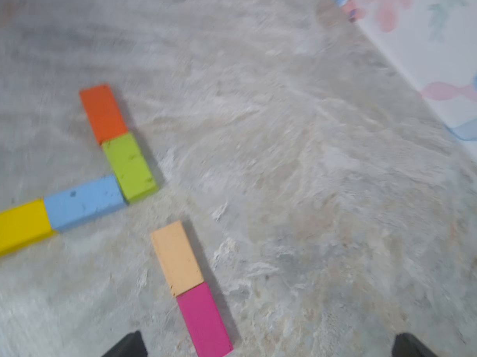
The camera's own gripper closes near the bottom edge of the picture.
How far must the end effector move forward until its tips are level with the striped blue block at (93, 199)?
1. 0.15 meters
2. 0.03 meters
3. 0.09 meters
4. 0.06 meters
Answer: 1
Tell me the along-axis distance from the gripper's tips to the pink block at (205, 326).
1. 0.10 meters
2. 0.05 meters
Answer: 1
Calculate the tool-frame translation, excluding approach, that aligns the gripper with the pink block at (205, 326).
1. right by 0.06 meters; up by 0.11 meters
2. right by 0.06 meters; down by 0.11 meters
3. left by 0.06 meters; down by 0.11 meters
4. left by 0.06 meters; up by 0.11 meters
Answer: 3
